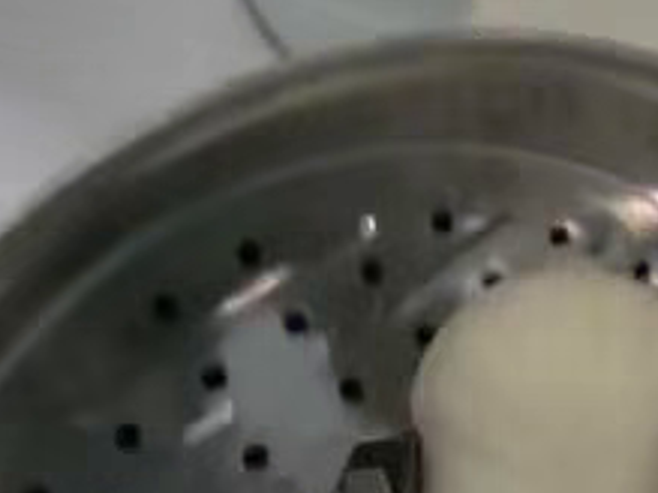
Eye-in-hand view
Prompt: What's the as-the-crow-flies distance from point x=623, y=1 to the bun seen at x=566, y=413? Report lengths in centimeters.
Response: 10.7

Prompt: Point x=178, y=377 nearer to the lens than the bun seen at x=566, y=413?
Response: no

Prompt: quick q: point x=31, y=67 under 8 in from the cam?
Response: no

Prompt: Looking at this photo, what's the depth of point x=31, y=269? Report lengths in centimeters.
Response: 22.4

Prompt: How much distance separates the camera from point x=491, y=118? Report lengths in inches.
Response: 9.5

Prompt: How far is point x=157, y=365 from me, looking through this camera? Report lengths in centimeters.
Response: 26.3

